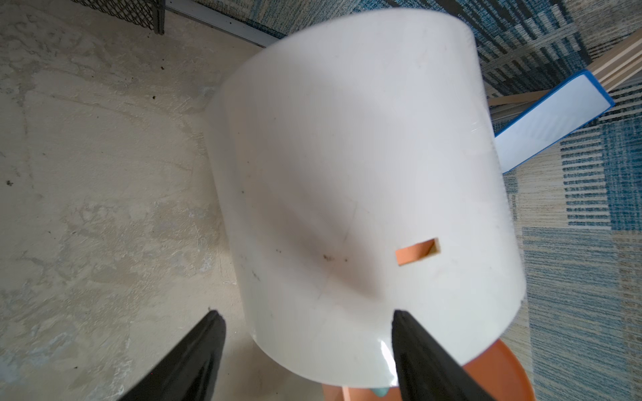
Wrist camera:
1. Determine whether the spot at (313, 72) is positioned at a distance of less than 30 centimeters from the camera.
yes
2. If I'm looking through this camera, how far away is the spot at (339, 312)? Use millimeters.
113
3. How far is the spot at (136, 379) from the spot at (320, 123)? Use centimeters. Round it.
31
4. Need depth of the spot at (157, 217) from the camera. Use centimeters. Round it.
25
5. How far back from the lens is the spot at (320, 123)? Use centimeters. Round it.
11
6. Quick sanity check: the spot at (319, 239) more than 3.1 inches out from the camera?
yes
